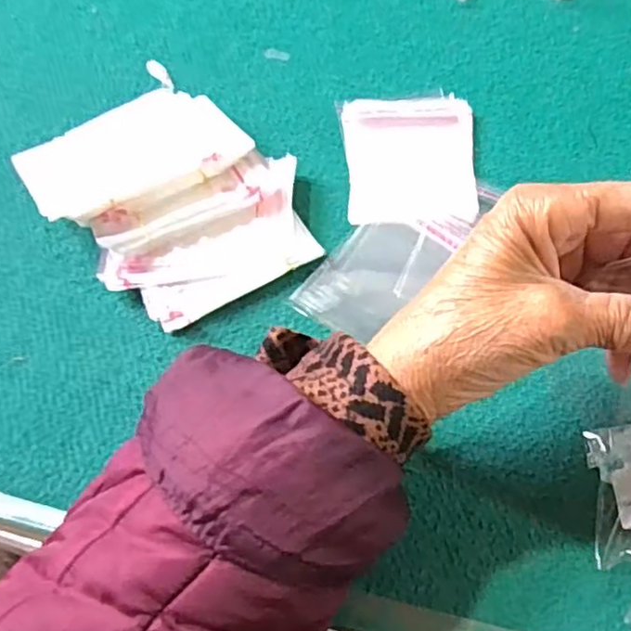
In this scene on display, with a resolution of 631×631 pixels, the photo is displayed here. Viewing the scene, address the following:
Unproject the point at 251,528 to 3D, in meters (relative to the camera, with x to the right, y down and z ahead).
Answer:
(-0.020, 0.072, 0.220)

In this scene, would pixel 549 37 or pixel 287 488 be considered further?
pixel 549 37

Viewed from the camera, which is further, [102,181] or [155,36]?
[155,36]

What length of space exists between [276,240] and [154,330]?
0.081 meters

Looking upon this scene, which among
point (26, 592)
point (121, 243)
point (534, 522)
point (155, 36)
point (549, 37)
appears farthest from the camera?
point (155, 36)

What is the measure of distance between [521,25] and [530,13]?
0.050 feet

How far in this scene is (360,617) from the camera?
26.6cm

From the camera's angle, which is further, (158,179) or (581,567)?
(158,179)

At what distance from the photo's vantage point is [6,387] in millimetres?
358

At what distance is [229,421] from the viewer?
0.232 meters

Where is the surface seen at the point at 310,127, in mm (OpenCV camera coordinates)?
(0, -119, 432)

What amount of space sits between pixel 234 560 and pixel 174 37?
395 mm

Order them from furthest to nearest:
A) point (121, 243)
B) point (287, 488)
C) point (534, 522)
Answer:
1. point (121, 243)
2. point (534, 522)
3. point (287, 488)

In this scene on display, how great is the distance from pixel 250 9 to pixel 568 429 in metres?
0.383

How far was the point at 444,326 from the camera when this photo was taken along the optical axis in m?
0.219

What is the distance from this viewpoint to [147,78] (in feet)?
1.554

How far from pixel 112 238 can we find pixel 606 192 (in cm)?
25.8

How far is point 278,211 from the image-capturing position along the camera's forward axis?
379mm

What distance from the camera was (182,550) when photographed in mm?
226

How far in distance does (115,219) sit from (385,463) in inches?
8.77

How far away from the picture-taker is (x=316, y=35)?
47.8 cm

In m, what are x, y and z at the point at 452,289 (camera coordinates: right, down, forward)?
(0.049, -0.009, 0.225)

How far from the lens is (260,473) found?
220 mm
